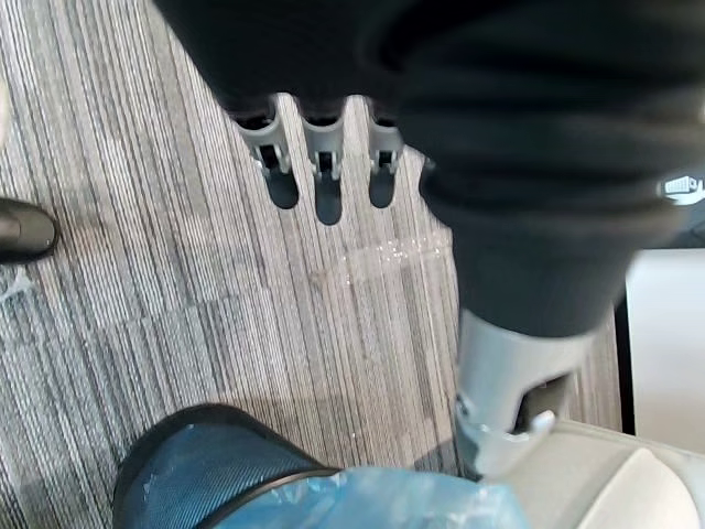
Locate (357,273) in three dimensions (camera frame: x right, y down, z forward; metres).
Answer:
(-0.011, 0.002, 0.537)

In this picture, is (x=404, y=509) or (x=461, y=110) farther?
(x=404, y=509)

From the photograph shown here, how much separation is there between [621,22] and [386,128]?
107 mm

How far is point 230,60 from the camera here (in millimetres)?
66

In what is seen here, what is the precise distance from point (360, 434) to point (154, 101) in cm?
53.2

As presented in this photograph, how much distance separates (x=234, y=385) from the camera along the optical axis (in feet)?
1.38

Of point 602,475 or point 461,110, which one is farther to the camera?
point 602,475

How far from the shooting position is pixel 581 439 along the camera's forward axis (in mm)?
624

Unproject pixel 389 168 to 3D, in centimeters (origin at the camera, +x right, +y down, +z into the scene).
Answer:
(1.2, -5.2, 16.4)

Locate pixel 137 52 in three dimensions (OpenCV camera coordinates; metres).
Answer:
(-0.252, -0.243, 0.366)

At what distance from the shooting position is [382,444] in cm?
56.0

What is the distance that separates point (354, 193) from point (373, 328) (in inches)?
8.90

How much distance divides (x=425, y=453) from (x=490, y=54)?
69.7cm

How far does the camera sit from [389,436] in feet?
1.87

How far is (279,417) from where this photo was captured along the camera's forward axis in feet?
1.47

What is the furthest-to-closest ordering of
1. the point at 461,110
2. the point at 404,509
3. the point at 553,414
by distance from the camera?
the point at 404,509, the point at 553,414, the point at 461,110

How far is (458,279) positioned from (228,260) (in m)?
0.40

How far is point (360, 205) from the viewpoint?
1.796 feet

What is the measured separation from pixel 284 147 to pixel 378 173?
0.05 meters

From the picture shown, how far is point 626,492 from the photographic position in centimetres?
44.4

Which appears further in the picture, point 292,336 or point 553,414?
point 292,336

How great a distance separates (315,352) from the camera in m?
0.48

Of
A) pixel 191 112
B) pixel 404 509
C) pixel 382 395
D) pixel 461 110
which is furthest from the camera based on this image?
pixel 382 395
